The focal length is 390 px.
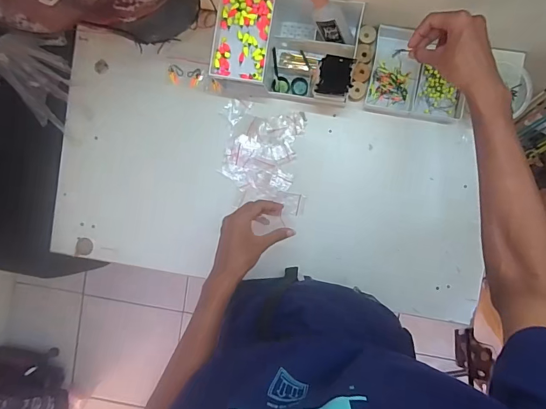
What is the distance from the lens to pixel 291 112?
2.327 ft

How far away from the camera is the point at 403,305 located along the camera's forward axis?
698 millimetres

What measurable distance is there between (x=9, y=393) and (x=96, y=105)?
3.909 feet

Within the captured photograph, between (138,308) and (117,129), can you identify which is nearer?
(117,129)

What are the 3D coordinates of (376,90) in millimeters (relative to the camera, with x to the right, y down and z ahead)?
(186, -206, 683)

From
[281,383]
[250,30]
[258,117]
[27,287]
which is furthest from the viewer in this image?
[27,287]

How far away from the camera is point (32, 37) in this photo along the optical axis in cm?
71.6

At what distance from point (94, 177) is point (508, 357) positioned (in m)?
0.737

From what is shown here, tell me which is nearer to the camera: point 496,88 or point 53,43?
point 496,88

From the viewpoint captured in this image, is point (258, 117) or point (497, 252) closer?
point (497, 252)

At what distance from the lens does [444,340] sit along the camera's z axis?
1014 mm

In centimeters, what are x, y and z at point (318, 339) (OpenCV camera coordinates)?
(5.5, 16.3, 46.0)

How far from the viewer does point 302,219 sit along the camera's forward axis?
71.2 cm

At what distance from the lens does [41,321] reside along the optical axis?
1.522 meters

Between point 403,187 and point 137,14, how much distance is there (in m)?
0.511

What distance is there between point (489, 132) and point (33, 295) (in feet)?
5.361

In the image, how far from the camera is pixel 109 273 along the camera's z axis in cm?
161.3

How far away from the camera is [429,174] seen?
2.272 feet

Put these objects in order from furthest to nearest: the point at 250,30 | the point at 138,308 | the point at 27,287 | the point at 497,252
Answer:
the point at 138,308
the point at 27,287
the point at 250,30
the point at 497,252

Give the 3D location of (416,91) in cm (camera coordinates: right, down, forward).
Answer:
(25.2, -19.8, 66.1)

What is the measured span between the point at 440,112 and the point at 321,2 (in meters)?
0.280

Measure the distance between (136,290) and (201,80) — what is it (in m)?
1.226

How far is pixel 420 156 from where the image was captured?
691 mm
